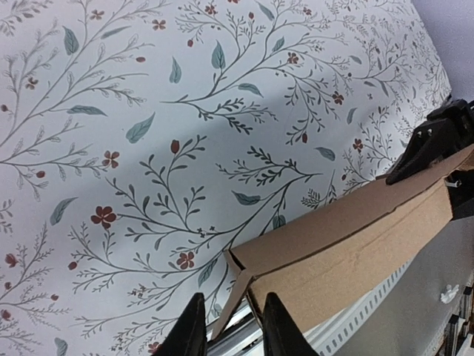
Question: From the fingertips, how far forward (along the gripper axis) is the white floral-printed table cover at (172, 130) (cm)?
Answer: 14.0

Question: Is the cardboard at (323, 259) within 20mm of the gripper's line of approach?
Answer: No.

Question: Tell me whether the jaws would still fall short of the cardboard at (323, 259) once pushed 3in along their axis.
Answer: No.

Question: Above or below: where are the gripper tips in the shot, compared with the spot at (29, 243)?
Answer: Below.

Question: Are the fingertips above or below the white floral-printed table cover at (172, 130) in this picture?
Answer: Below.

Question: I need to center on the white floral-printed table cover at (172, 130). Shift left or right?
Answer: left

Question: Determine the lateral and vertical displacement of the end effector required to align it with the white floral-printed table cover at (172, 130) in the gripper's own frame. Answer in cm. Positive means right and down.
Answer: [-5.3, -3.4]

